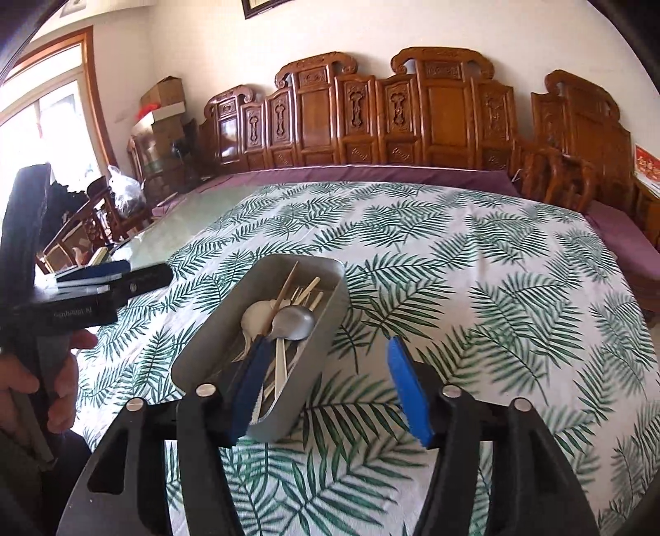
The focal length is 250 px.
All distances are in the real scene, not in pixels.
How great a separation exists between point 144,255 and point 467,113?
139.6cm

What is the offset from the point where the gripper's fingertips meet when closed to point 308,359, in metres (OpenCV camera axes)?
(-0.018, 0.035, 0.086)

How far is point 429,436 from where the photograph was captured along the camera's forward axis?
0.06 metres

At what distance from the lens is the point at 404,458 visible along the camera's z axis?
163 millimetres

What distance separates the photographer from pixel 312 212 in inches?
21.49

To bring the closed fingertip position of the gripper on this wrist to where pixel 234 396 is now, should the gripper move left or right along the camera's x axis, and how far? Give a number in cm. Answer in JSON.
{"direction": "left", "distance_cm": 3.4}

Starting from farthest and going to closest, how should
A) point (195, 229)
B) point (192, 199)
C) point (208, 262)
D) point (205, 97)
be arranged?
point (205, 97)
point (192, 199)
point (195, 229)
point (208, 262)

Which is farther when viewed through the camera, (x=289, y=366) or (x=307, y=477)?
(x=289, y=366)

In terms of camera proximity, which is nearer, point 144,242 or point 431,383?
point 431,383

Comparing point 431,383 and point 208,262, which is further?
point 208,262

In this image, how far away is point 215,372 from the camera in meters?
0.26

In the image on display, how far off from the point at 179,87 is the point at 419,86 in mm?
1887

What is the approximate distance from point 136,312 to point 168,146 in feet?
5.77

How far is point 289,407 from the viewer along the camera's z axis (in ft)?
0.62

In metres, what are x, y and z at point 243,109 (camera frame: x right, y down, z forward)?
(-0.572, -1.139, 1.368)

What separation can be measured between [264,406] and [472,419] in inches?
8.23

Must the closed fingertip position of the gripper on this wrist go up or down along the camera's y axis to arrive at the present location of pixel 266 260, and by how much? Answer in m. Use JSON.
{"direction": "up", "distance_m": 0.060}

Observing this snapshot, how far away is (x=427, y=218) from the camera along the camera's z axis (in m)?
0.45

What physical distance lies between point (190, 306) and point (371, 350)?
0.29 metres

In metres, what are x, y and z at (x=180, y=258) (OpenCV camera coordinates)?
(-0.326, -0.044, 0.492)

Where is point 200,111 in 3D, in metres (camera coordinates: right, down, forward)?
(-1.025, -1.338, 1.514)

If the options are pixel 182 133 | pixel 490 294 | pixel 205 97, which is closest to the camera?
pixel 490 294

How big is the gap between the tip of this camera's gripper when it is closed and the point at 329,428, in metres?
0.12

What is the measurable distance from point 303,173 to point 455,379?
1217 mm

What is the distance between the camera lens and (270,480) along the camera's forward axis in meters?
0.16

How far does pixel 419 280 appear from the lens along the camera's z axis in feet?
1.06

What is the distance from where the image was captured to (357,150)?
1208 mm
